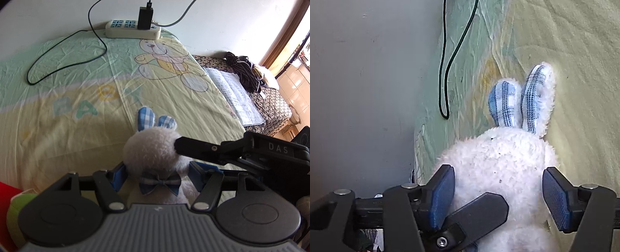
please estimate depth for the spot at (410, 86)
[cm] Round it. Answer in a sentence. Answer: The picture puts the spot at (410, 86) at a depth of 76 cm.
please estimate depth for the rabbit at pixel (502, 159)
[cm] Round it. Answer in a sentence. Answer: The picture puts the rabbit at pixel (502, 159) at a depth of 14 cm.
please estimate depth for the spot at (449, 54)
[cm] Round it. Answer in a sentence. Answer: The picture puts the spot at (449, 54) at a depth of 53 cm.
